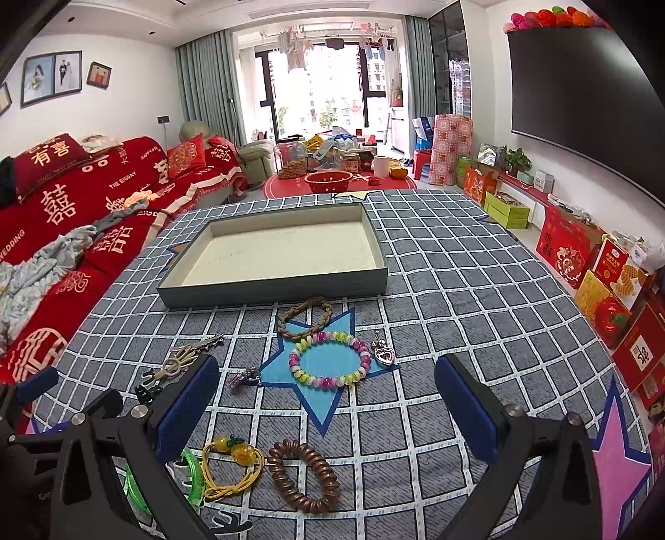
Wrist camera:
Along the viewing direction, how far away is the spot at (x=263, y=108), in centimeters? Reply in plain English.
373cm, roughly.

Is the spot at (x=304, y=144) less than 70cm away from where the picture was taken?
No.

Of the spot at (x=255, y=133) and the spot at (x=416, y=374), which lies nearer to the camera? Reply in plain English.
I'd say the spot at (x=416, y=374).

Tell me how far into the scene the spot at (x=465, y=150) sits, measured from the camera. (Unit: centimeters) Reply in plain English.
Estimated at 210cm.

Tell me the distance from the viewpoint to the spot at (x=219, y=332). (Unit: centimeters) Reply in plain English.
I'd estimate 26cm.

